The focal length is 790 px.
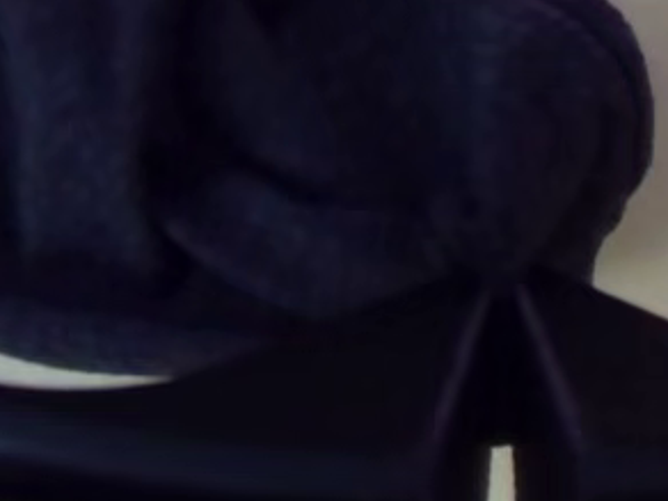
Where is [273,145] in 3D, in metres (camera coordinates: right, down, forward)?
(-0.010, -0.017, 0.130)

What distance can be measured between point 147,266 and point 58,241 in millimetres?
19

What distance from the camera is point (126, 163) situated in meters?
0.13

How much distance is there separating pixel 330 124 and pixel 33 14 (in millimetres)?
58

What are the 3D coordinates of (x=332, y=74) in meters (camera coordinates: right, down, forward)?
(0.000, -0.029, 0.129)

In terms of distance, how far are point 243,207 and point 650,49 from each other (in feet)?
0.30

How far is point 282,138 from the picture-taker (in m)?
0.13

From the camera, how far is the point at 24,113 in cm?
13.6

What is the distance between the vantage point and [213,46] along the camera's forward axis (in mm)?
130

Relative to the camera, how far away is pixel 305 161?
0.425 ft

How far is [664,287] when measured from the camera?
169 millimetres

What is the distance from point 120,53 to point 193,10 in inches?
0.58

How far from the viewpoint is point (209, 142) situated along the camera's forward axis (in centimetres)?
13.3

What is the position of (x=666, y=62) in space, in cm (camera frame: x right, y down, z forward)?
(7.0, -3.9, 15.3)

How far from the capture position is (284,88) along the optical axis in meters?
0.13

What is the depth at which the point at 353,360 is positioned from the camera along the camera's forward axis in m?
0.07
